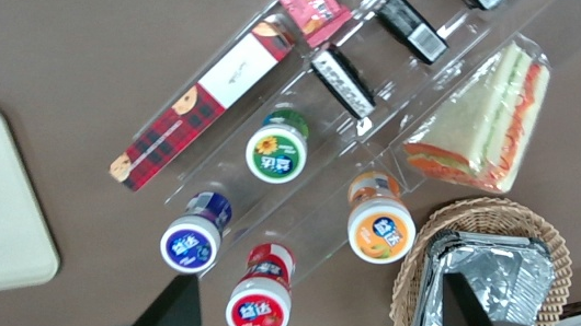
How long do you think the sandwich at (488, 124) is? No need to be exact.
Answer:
14 cm
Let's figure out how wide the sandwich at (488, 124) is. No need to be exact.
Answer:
8 cm
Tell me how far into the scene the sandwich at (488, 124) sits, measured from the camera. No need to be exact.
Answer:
32 cm
